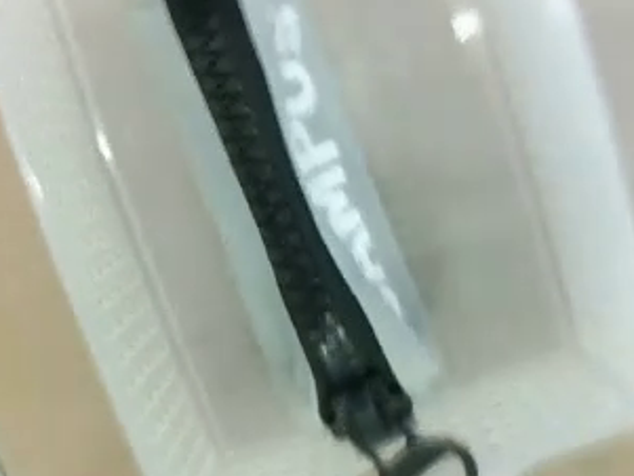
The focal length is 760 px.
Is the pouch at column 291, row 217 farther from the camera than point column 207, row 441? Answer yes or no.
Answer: No
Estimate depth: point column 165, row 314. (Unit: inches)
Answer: Roughly 14 inches.
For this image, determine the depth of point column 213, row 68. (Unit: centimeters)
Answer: Close to 26 centimeters.
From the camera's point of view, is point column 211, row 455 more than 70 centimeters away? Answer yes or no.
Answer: No
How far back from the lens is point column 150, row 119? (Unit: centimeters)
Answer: Somewhere near 35 centimeters.
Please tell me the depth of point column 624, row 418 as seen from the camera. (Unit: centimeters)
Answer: 29 centimeters.
